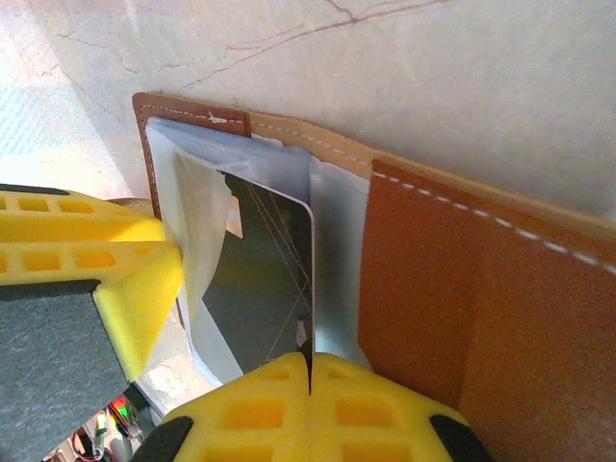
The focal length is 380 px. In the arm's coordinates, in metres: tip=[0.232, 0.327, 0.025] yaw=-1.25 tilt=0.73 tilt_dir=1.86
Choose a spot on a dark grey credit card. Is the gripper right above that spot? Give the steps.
Dark grey credit card: at (257, 297)
Where the gripper would land: (334, 353)
Gap right in the image ≈ -0.020 m
Gap up in the image ≈ 0.013 m
Image right, in the arm's axes = (cos(yaw), sin(yaw)) = (cos(-1.25), sin(-1.25)) = (0.315, -0.949)
Image up, in the arm's axes = (-sin(yaw), cos(yaw)) = (0.949, 0.315)
Move = gap right * image right + gap up * image up = -0.020 * (0.315, -0.949) + 0.013 * (0.949, 0.315) = (0.006, 0.023) m
Goal = tip + move = (0.232, 0.327) + (0.006, 0.023) = (0.238, 0.350) m
Length of the move = sqrt(0.006^2 + 0.023^2) = 0.024 m
Lined up (within 0.02 m)? 0.024 >= 0.02, so no
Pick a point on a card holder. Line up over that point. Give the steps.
Card holder: at (488, 293)
Where the gripper would land: (334, 353)
Gap right in the image ≈ 0.034 m
Gap up in the image ≈ 0.038 m
Image right, in the arm's axes = (cos(yaw), sin(yaw)) = (cos(-1.25), sin(-1.25)) = (0.315, -0.949)
Image up, in the arm's axes = (-sin(yaw), cos(yaw)) = (0.949, 0.315)
Move = gap right * image right + gap up * image up = 0.034 * (0.315, -0.949) + 0.038 * (0.949, 0.315) = (0.047, -0.020) m
Goal = tip + move = (0.232, 0.327) + (0.047, -0.020) = (0.279, 0.307) m
Length of the move = sqrt(0.047^2 + (-0.020)^2) = 0.051 m
Already lined up (within 0.02 m)? 0.051 >= 0.02, so no
